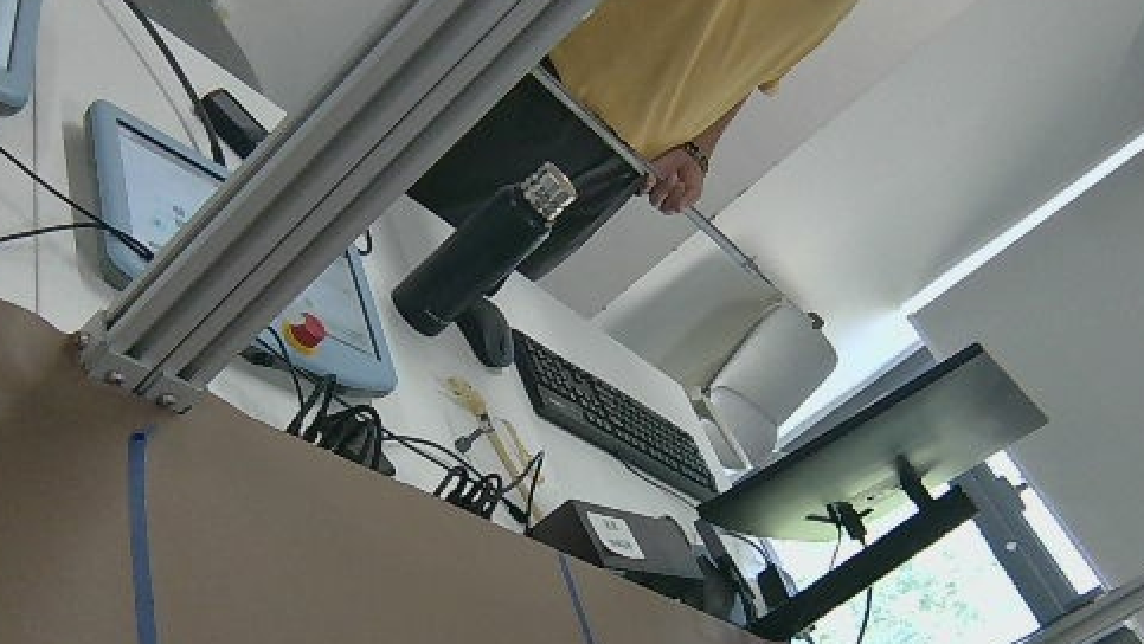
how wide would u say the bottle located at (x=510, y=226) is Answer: 0.070 metres.
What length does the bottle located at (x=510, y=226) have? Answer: 0.229 metres.
